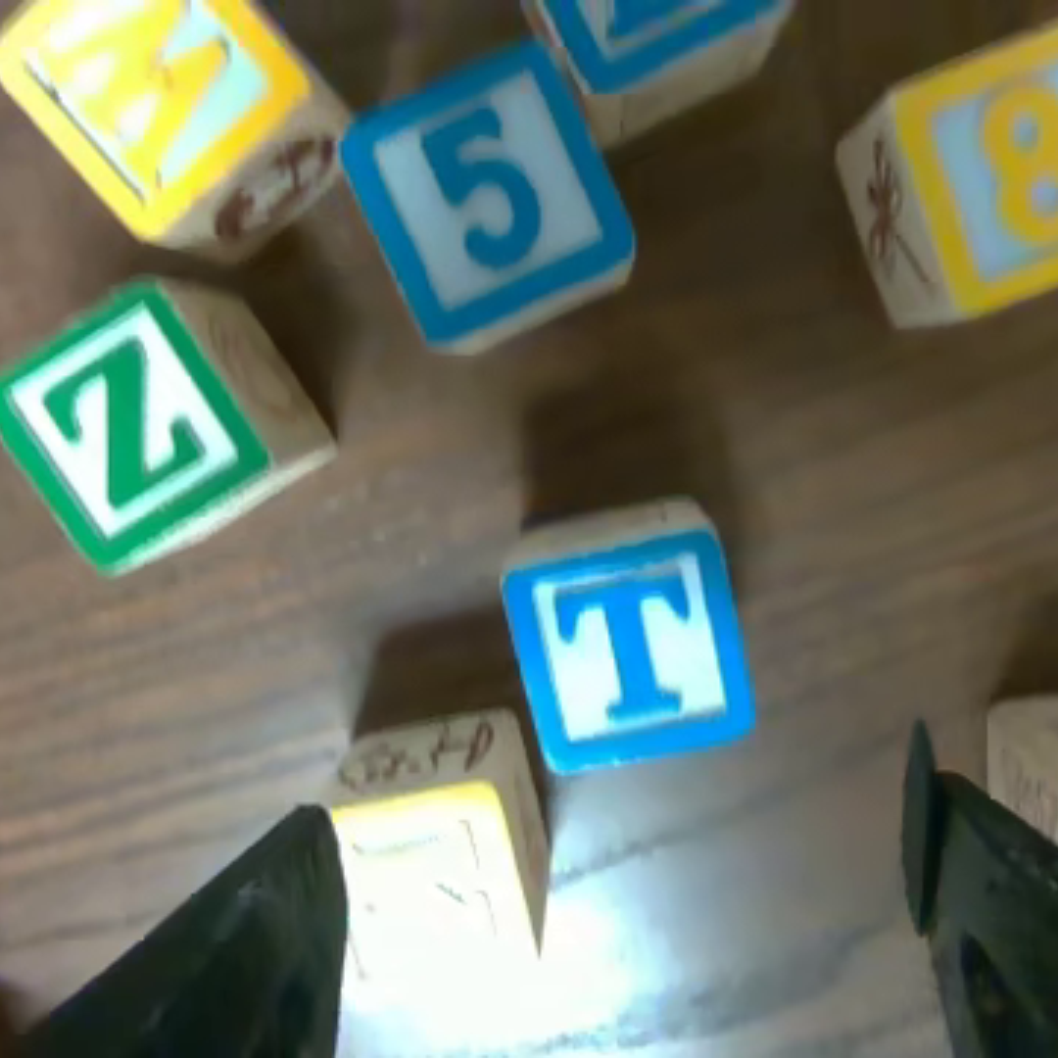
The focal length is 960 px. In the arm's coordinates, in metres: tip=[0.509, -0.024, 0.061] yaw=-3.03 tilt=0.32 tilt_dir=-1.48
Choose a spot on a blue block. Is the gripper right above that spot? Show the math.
Blue block: pixel (624, 612)
Spot straight below the gripper: (603, 750)
Error right in the picture: about 0.003 m
Error up in the picture: about 0.020 m
Picture right, in the arm's axes = (cos(yaw), sin(yaw)) = (cos(-3.03), sin(-3.03)) = (-0.994, -0.111)
Picture up, in the arm's axes = (-sin(yaw), cos(yaw)) = (0.111, -0.994)
Move = error right * picture right + error up * picture up = 0.003 * (-0.994, -0.111) + 0.020 * (0.111, -0.994) = (-0.001, -0.020) m
Goal = tip + move = (0.509, -0.024) + (-0.001, -0.020) = (0.508, -0.044) m
Distance to move = sqrt((-0.001)^2 + (-0.020)^2) = 0.02002 m
Lined up (within 0.02 m)? 0.02002 >= 0.02, so no
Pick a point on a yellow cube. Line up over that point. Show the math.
Yellow cube: pixel (174, 98)
Spot straight below the gripper: (603, 750)
Error right in the picture: about -0.053 m
Error up in the picture: about 0.085 m
Picture right, in the arm's axes = (cos(yaw), sin(yaw)) = (cos(-3.03), sin(-3.03)) = (-0.994, -0.111)
Picture up, in the arm's axes = (-sin(yaw), cos(yaw)) = (0.111, -0.994)
Move = error right * picture right + error up * picture up = -0.053 * (-0.994, -0.111) + 0.085 * (0.111, -0.994) = (0.062, -0.079) m
Goal = tip + move = (0.509, -0.024) + (0.062, -0.079) = (0.571, -0.103) m
Distance to move = sqrt(0.062^2 + (-0.079)^2) = 0.100 m
Lined up to begin with (within 0.02 m)? 0.100 >= 0.02, so no
